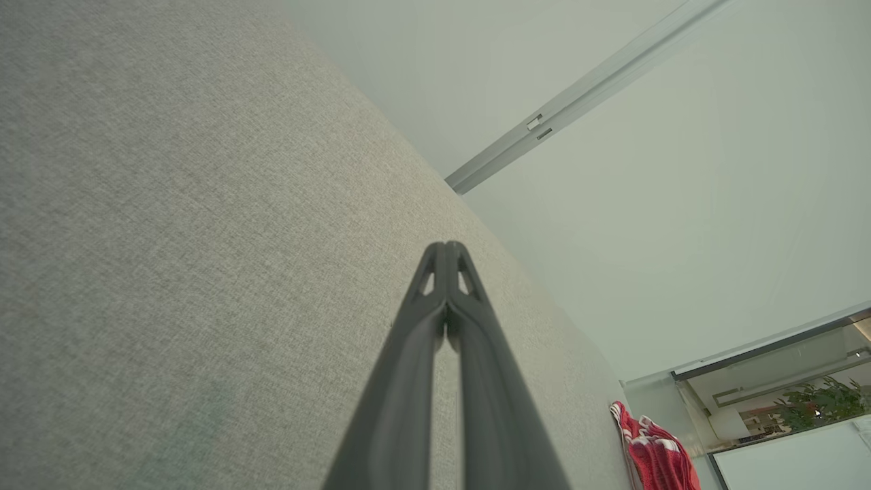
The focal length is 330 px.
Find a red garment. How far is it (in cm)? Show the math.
Position in the image: (663, 465)
Opposite edges: (630, 457), (674, 438)
Apparent size = sqrt((674 - 630)^2 + (457 - 438)^2) = 48 px
True size: about 6.5 cm
Distance = focal length * true size / apparent size = 330 * 6.5 / 48 = 44.7 cm
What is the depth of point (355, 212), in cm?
26.9
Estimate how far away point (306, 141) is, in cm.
26.6
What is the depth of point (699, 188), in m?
0.758
